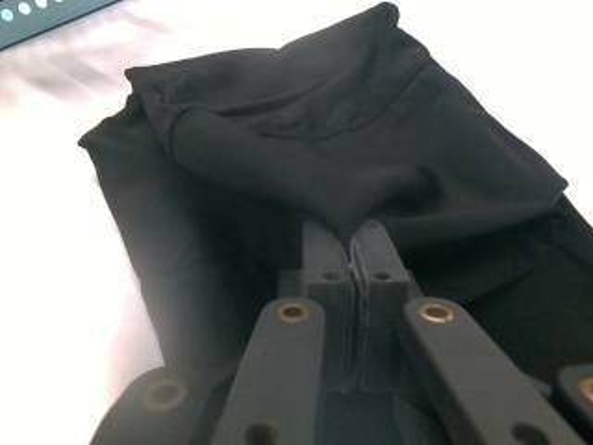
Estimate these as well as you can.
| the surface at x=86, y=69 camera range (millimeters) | 315 |
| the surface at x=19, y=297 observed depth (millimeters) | 188 |
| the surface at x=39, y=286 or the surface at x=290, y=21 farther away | surface at x=290, y=21 |
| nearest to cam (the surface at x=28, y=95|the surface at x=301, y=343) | surface at x=301, y=343 |
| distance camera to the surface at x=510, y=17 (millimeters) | 291 |
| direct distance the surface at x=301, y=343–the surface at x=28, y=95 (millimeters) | 330 |
